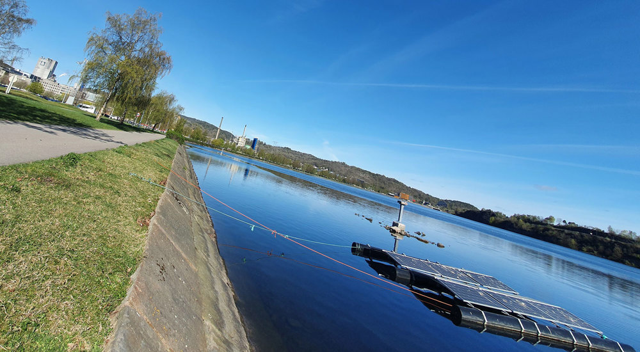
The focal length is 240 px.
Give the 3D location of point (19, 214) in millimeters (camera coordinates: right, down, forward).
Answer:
(-5612, 711, 4539)

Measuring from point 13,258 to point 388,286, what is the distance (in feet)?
52.3

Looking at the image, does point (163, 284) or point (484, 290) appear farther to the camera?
point (484, 290)

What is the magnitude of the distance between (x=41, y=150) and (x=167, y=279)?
9.12 metres

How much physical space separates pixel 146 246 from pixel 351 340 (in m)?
7.42

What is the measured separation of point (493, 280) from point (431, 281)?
780cm

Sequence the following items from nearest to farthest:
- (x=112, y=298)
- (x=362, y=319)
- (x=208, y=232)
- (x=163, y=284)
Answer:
1. (x=112, y=298)
2. (x=163, y=284)
3. (x=362, y=319)
4. (x=208, y=232)

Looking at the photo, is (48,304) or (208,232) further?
(208,232)

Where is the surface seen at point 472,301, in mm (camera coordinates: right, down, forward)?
(8587, 7038, 13672)

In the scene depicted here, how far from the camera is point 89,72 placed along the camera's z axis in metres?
30.4

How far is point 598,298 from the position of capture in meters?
28.7

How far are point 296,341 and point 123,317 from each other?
5.77 m

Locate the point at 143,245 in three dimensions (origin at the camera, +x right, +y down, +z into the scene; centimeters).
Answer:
(-397, 156, 548)

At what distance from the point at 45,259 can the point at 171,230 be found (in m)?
4.09

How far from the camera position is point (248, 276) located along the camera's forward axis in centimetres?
1071

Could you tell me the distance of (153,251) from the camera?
5.62 m

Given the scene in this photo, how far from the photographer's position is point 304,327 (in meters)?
8.54

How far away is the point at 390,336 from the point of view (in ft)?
32.4

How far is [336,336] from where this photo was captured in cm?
868

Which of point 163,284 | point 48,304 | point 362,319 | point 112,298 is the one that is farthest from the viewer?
point 362,319

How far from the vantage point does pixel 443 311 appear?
14.1 meters

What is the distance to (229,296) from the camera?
842 centimetres
